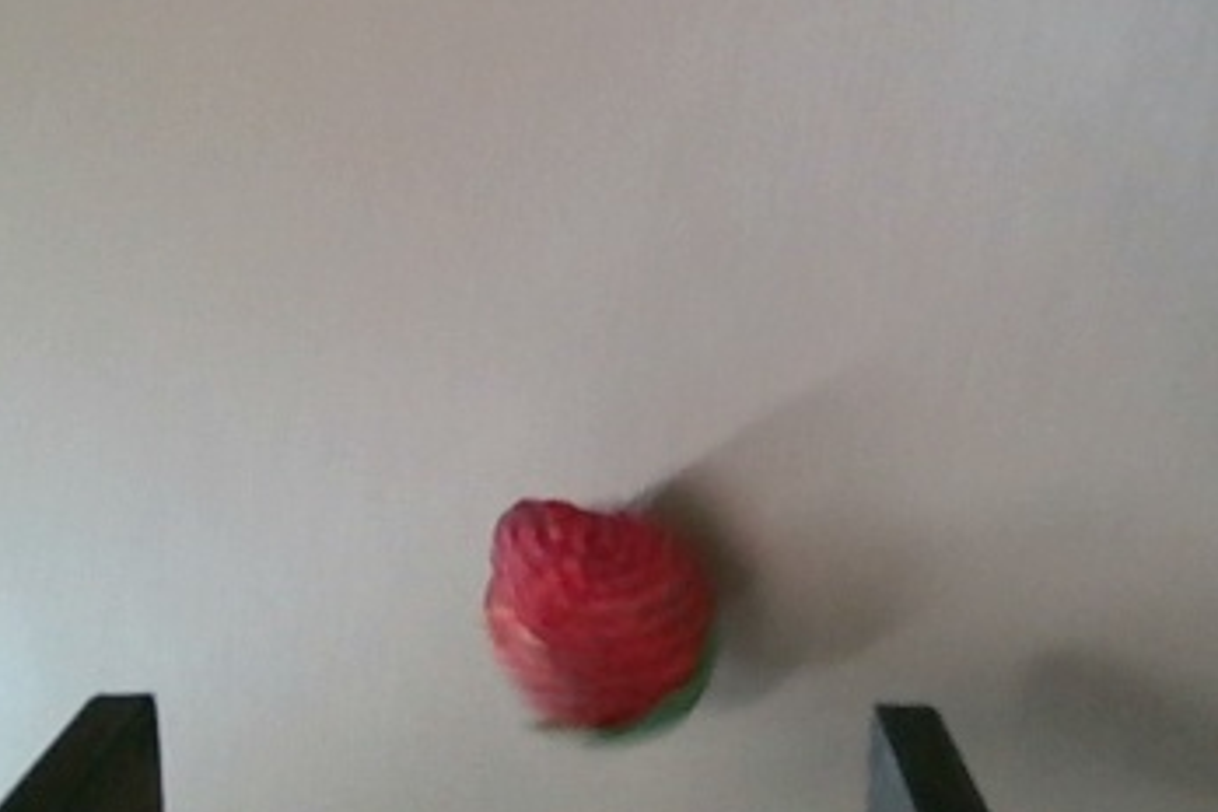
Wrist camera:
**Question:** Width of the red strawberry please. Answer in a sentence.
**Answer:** The estimated width of the red strawberry is 3.2 centimeters.

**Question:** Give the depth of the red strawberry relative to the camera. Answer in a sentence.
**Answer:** Looking through the camera, the red strawberry is about 18.9 centimeters away.

